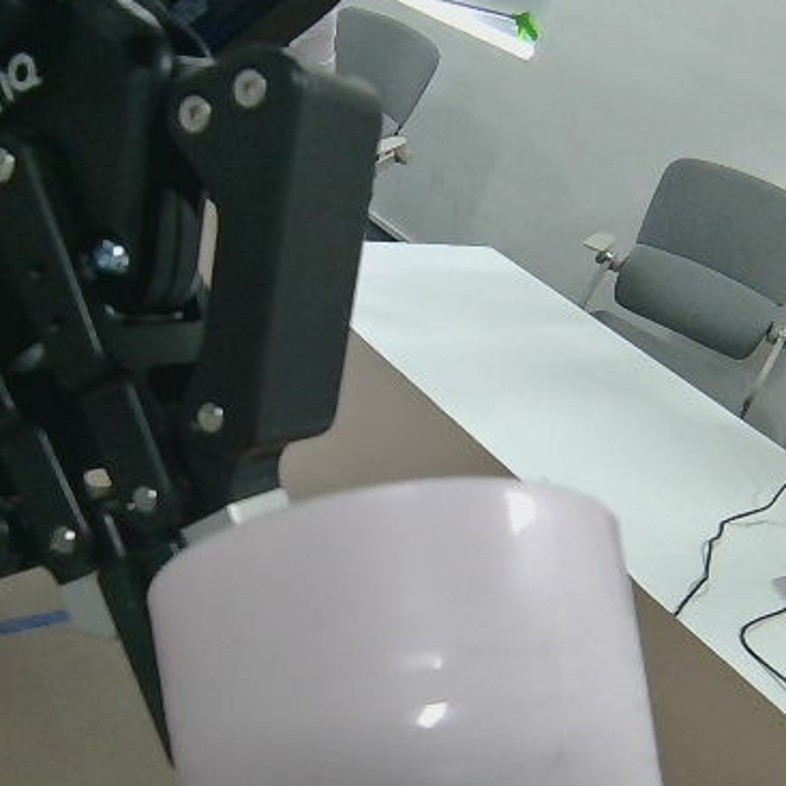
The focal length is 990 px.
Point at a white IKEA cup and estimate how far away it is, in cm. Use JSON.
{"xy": [407, 692], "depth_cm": 12.2}
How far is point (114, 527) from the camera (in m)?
0.18
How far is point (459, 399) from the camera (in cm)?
125.2
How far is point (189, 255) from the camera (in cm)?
18.6
